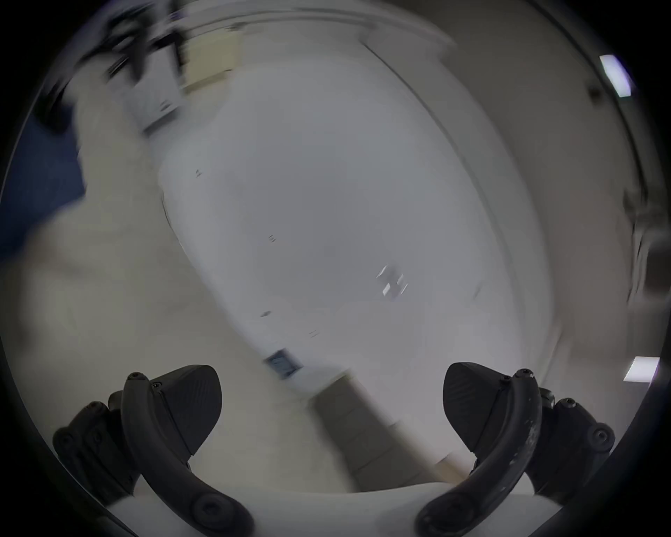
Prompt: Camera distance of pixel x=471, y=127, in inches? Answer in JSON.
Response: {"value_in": 58.4}

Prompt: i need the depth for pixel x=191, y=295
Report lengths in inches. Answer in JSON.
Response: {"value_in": 26.0}

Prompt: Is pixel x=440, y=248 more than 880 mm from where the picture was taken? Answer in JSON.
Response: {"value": true}

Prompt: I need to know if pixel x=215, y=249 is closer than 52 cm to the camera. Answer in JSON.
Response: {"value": false}

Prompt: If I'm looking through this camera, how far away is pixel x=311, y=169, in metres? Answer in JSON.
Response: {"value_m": 1.201}

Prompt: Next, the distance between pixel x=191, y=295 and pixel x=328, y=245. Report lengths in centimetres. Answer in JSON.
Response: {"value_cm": 81.8}

